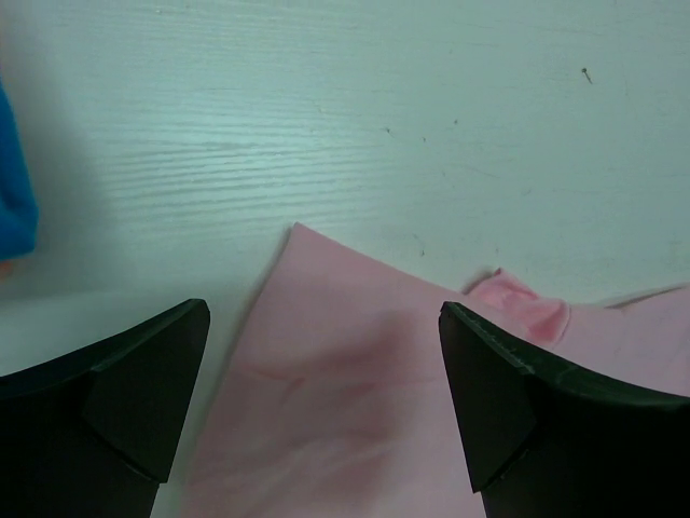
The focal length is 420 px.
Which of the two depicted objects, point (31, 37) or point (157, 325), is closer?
point (157, 325)

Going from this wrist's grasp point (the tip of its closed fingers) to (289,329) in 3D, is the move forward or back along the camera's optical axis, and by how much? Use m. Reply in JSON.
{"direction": "forward", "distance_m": 0.036}

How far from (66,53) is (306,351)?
0.493 feet

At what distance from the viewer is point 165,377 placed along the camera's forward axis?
0.377ft

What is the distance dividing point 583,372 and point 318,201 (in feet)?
0.425

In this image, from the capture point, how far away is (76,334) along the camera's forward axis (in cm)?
16.2

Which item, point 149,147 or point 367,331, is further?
point 367,331

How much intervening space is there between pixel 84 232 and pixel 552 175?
224mm

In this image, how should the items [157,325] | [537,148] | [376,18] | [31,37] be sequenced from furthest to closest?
[537,148]
[376,18]
[31,37]
[157,325]

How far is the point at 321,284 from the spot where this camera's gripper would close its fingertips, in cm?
4.0

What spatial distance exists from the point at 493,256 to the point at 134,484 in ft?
0.596

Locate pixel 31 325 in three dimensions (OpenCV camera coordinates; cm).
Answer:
(-11.5, 2.3, 15.8)

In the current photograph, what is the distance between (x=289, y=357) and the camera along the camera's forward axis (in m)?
0.185

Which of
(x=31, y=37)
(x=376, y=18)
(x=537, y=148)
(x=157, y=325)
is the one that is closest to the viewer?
(x=157, y=325)

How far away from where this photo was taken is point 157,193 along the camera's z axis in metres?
0.169

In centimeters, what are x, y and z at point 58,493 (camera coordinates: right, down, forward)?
(-5.0, 4.1, 7.5)

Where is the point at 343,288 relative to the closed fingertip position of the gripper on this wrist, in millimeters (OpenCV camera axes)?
(8, -5, 43)

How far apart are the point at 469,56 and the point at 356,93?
0.064m

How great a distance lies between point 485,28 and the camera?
20.9cm

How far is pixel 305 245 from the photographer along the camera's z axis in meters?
0.186

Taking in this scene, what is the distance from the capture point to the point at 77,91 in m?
0.159

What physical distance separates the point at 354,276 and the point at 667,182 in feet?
0.669

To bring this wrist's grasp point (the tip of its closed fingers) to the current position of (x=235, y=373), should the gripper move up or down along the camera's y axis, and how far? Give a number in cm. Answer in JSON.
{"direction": "down", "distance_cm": 3.0}

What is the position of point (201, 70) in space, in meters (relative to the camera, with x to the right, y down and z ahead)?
(-0.055, -0.078, 0.171)

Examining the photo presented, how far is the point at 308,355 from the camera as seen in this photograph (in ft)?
0.617

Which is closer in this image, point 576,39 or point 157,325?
point 157,325

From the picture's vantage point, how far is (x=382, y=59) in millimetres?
194
